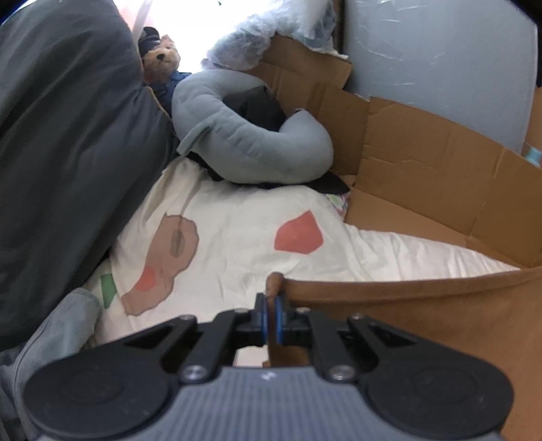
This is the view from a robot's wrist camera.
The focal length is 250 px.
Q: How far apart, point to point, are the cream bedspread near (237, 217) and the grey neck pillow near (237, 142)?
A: approx. 4.0 inches
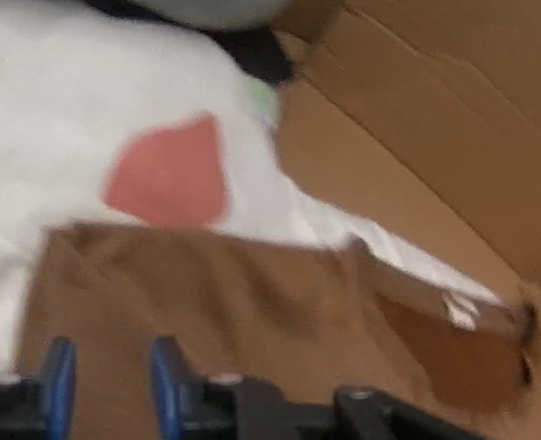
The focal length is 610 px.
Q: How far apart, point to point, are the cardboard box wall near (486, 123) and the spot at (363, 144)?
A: approx. 4.5 inches
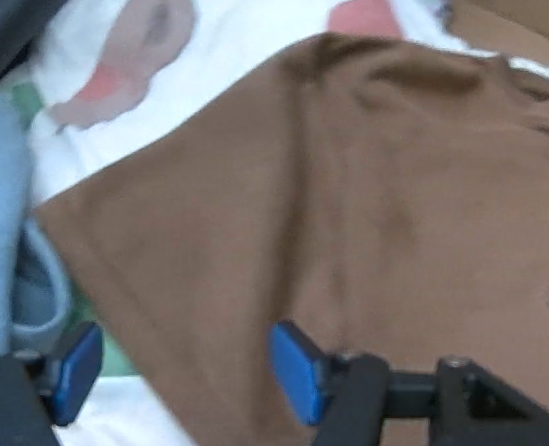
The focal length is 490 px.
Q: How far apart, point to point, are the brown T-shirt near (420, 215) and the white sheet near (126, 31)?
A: approx. 10.2 inches
